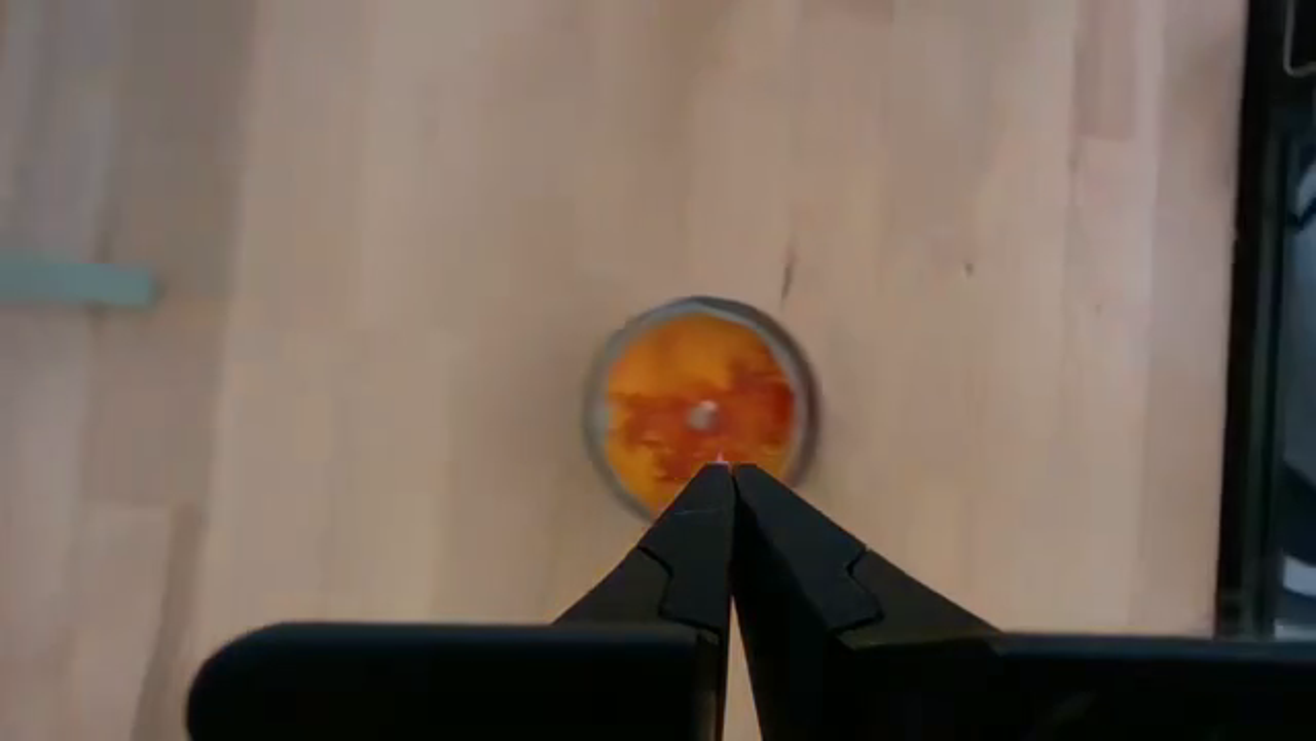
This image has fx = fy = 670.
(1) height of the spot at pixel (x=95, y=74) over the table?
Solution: Its height is 0.0 cm.
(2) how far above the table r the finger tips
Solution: I'd estimate 19.1 cm.
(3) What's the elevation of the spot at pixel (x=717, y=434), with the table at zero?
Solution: It's 8.2 cm up.
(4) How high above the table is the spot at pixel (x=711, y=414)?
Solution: Its height is 8.3 cm.
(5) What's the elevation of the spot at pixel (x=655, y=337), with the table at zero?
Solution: Its height is 8.5 cm.
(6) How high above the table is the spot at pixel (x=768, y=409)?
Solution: Its height is 8.2 cm.
